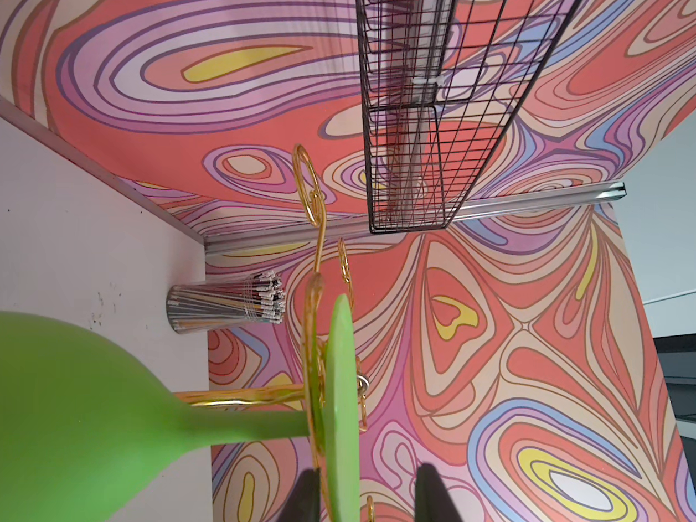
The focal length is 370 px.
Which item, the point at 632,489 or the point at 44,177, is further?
the point at 632,489

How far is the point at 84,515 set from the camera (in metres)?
0.105

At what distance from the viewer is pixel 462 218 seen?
843mm

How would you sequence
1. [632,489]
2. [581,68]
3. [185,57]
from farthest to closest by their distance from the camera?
[632,489], [581,68], [185,57]

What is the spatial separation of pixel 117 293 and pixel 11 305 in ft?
0.500

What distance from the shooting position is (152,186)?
2.100ft

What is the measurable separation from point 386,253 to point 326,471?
779mm

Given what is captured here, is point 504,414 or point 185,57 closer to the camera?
point 185,57

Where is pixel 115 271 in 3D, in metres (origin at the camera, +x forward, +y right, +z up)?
(0.532, -0.325, -0.015)

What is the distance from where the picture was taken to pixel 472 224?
0.854 m

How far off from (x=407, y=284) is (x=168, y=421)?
0.742 meters

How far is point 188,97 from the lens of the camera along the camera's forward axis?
46.8 centimetres

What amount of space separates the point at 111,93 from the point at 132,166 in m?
0.152

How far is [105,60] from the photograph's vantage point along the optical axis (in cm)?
40.5

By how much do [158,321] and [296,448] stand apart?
1.228ft

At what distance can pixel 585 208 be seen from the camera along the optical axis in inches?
33.11

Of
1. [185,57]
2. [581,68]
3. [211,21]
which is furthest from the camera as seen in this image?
[581,68]

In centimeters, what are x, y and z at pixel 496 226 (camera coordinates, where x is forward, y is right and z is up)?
(84.8, 34.4, 7.2)

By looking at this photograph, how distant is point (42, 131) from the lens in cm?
46.6

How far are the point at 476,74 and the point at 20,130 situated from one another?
0.549 m

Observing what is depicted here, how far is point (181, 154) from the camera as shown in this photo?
56.9 cm

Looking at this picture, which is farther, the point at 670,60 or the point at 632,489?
the point at 632,489

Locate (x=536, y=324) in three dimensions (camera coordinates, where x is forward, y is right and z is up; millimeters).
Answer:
(779, 408, -130)
